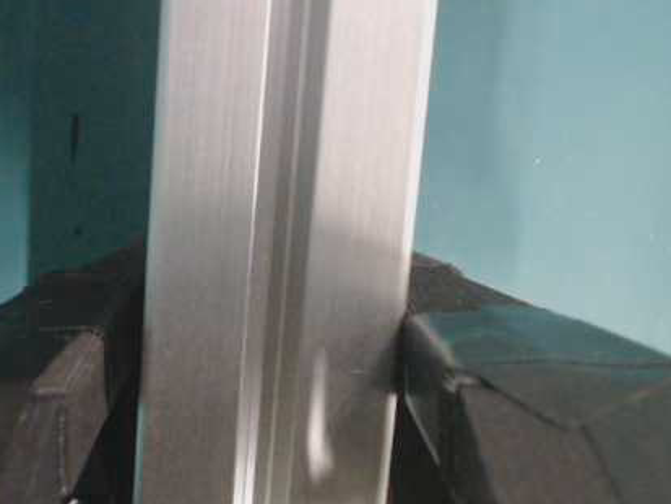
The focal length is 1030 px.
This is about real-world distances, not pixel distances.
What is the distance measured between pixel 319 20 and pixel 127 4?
0.045 metres

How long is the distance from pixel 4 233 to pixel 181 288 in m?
0.049

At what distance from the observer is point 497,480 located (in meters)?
0.073

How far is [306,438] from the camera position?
4.46 inches

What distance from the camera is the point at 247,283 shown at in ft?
0.364

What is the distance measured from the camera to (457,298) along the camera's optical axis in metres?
0.115

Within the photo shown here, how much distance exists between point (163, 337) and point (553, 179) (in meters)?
0.077

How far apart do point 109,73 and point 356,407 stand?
6.1 cm

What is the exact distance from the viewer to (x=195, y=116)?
106 millimetres

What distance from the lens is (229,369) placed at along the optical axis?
0.367ft

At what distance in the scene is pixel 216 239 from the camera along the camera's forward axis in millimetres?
109

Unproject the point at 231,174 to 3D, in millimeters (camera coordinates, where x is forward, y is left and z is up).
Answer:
(108, 11, 8)

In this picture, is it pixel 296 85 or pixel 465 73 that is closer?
pixel 296 85

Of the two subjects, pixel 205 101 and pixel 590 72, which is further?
pixel 590 72

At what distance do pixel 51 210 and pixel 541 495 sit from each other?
9.6 centimetres

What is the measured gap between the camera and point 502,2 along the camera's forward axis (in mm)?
155

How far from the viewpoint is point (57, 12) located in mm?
140

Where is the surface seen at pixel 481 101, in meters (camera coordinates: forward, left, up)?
(0.158, -0.022, 0.023)

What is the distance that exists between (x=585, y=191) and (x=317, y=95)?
2.78 inches

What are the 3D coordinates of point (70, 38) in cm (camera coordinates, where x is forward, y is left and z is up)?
(14.1, 3.7, 3.0)
